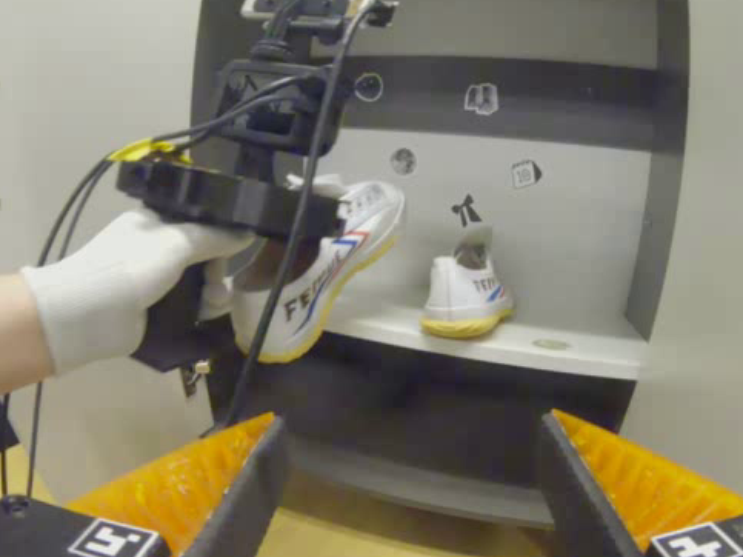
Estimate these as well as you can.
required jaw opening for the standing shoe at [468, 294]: 0.07 metres
